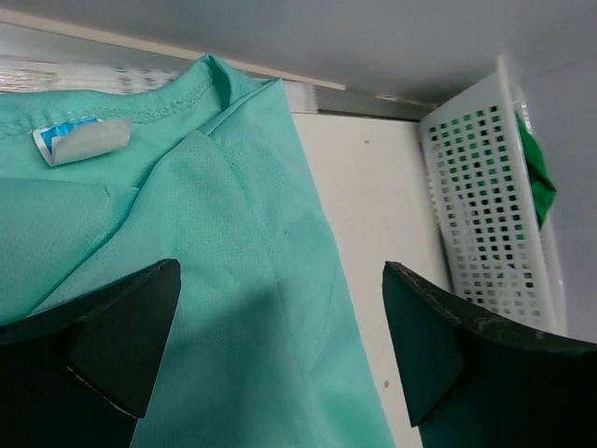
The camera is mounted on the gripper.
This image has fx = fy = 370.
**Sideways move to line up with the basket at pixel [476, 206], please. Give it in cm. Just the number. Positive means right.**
21.0

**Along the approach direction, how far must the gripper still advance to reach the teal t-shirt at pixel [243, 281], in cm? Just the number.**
0.9

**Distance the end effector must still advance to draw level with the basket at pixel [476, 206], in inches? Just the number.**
7.7

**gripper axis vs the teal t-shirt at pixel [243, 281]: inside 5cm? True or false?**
true

